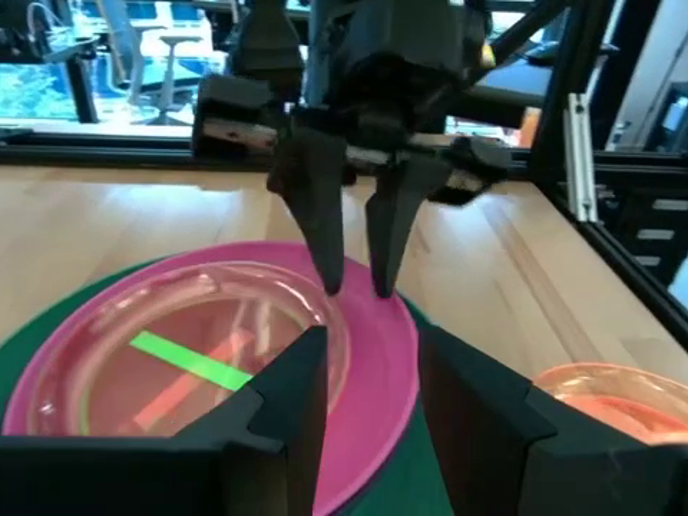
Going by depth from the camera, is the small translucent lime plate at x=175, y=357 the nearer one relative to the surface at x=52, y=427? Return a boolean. False
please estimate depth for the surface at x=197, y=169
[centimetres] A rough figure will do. Roughly 59 centimetres.
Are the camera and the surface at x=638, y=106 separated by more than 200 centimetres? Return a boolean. True
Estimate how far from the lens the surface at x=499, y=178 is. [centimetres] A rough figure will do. Roughly 28 centimetres.
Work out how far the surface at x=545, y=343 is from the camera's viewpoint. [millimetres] Roughly 352 millimetres.
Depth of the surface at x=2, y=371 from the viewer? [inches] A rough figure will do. Roughly 9 inches.
